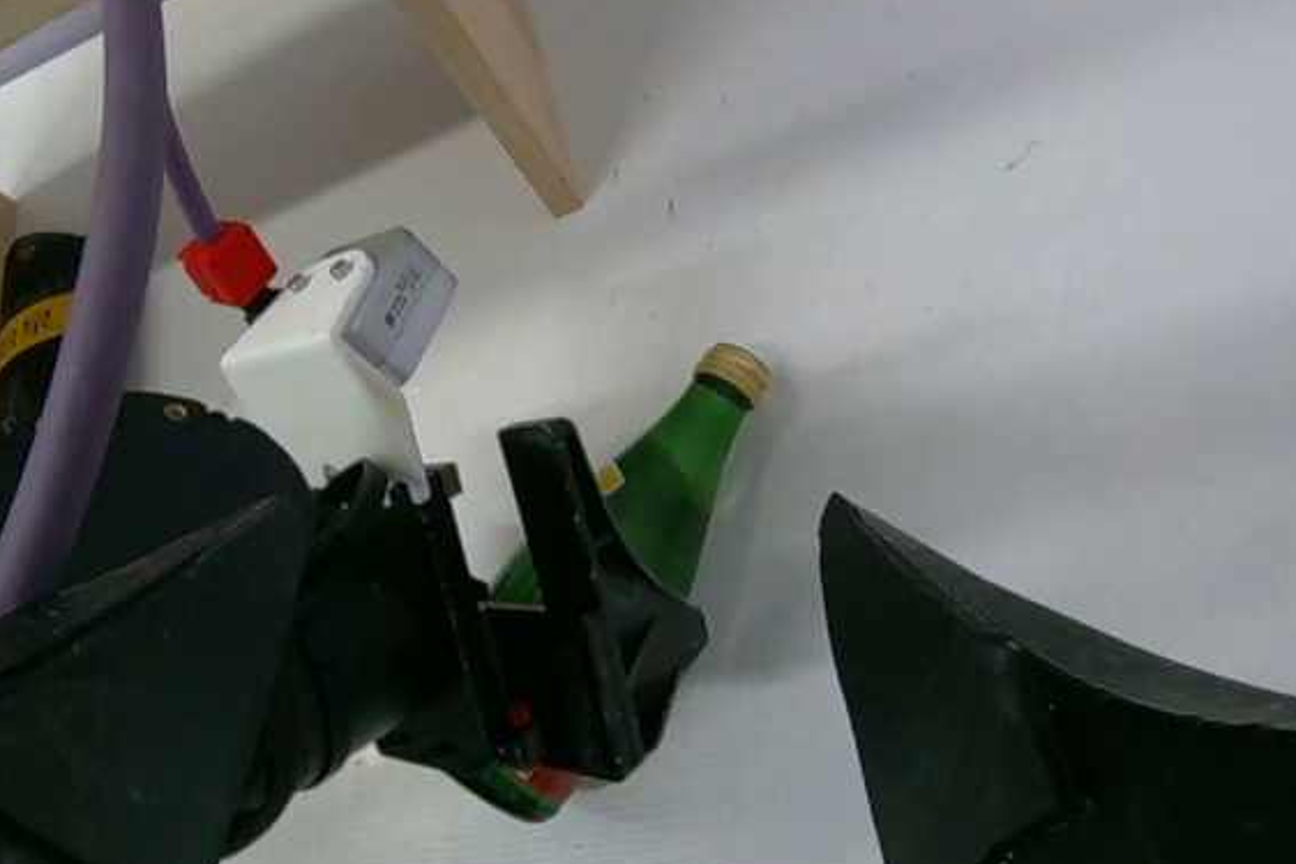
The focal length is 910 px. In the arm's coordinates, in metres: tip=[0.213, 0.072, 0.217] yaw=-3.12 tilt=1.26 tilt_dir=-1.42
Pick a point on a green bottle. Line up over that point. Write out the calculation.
Green bottle: pixel (658, 487)
Where the gripper would land: (793, 656)
Gap right in the picture ≈ -0.039 m
Gap up in the picture ≈ 0.059 m
Picture right, in the arm's axes = (cos(yaw), sin(yaw)) = (cos(-3.12), sin(-3.12)) = (-1.000, -0.022)
Picture up, in the arm's axes = (-sin(yaw), cos(yaw)) = (0.022, -1.000)
Move = gap right × picture right + gap up × picture up = -0.039 × (-1.000, -0.022) + 0.059 × (0.022, -1.000) = (0.040, -0.058) m
Target = tip + move = (0.213, 0.072) + (0.040, -0.058) = (0.253, 0.014) m
Length of the move = √(0.040² + (-0.058)²) = 0.070 m
Lined up before the move (within 0.02 m)? 0.070 ≥ 0.02, so no
